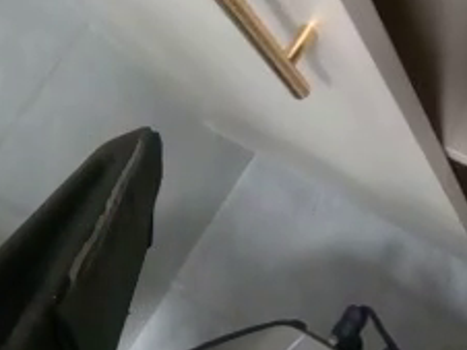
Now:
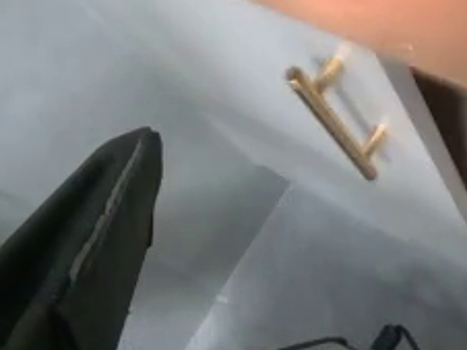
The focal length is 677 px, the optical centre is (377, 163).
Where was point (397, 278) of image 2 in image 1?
[370, 258]
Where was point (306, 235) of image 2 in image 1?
[271, 212]
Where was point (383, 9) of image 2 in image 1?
out of view
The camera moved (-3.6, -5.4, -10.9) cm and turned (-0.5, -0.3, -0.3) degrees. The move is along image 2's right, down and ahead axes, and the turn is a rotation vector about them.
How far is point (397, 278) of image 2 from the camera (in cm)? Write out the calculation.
Match in image 1: (370, 258)
Lens distortion: small
Corrected for the turn = (370, 258) rotated by (0.5, 0.3, 0.3) degrees = (373, 252)
Parallax in y = 252 − 278 = -26 px
Pixels from centre = 252 − 163 = 89 px
Depth = (focal length × move down − pixels from centre × move ahead) ÷ parallax = (677 × (-5.4) − 89 × (-10.9)) ÷ (-26) = (-3655.8 − (-970.1)) ÷ (-26) = -2685.7 ÷ (-26) = 103.3 cm
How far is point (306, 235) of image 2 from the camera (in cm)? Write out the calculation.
Match in image 1: (271, 212)
Lens distortion: small
Corrected for the turn = (271, 212) rotated by (0.5, 0.3, 0.3) degrees = (274, 205)
Parallax in x = 274 − 306 = -32 px
Pixels from centre = 274 − 377 = -103 px
Depth = (focal length × move right − pixels from centre × move ahead) ÷ parallax = (677 × (-3.6) − (-103) × (-10.9)) ÷ (-32) = (-2437.2 − 1122.7) ÷ (-32) = -3559.9 ÷ (-32) = 111.2 cm
